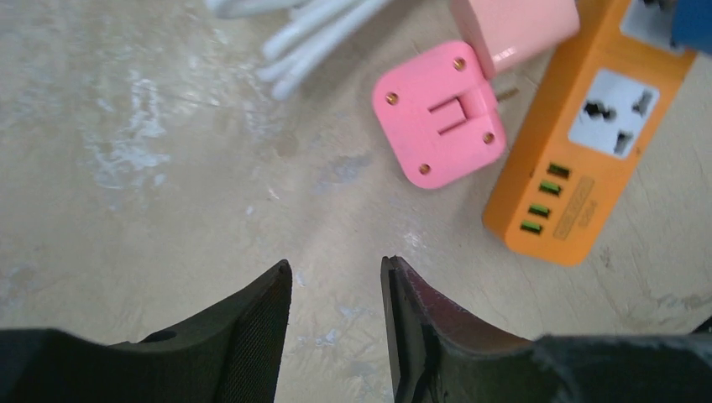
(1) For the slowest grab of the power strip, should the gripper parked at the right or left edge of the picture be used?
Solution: Left.
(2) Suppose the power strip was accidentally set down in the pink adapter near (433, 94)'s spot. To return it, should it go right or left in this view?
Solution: Right.
